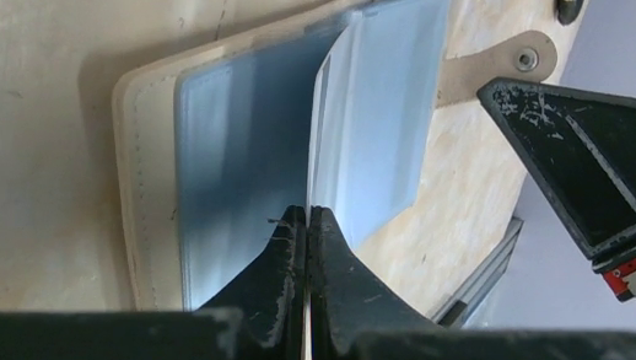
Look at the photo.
(1) Can you tell if point x=107, y=305 is closer to the camera than point x=529, y=210?
Solution: Yes.
(2) Can you tell if point x=201, y=283 is closer to the camera than point x=554, y=184?
Solution: Yes.
(3) Can you tell if point x=330, y=66 is closer to the camera than point x=610, y=219?
Solution: Yes.
(4) What's the depth of point x=130, y=194 in this frame? Report lengths in meters.
Solution: 0.112
(5) I'd like to know the distance between point x=330, y=66 and point x=107, y=305. Report lengths in meters.
Solution: 0.088
(6) In three-dimensional space, how far apart are point x=554, y=184 and point x=529, y=210? Report lengths in meters.
Solution: 0.504
(7) Estimate the real-world distance between point x=130, y=194 and point x=610, y=219. Report lengths in meters.
Solution: 0.173
